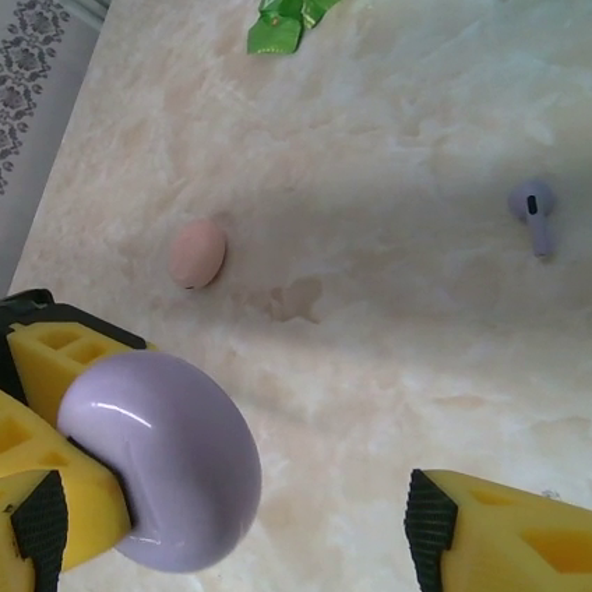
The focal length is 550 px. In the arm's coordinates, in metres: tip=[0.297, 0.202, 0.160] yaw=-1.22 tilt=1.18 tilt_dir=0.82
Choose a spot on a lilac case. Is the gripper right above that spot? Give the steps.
Lilac case: at (162, 460)
Spot straight below the gripper: (568, 545)
Error right in the picture ≈ -0.015 m
Error up in the picture ≈ 0.009 m
Picture right, in the arm's axes = (cos(yaw), sin(yaw)) = (cos(-1.22), sin(-1.22)) = (0.344, -0.939)
Picture up, in the arm's axes = (-sin(yaw), cos(yaw)) = (0.939, 0.344)
Move = error right · picture right + error up · picture up = -0.015 · (0.344, -0.939) + 0.009 · (0.939, 0.344) = (0.003, 0.017) m
Target = tip + move = (0.297, 0.202) + (0.003, 0.017) = (0.300, 0.219) m
Length of the move = √(0.003² + 0.017²) = 0.017 m
Lined up (within 0.02 m)? 0.017 < 0.02, so yes
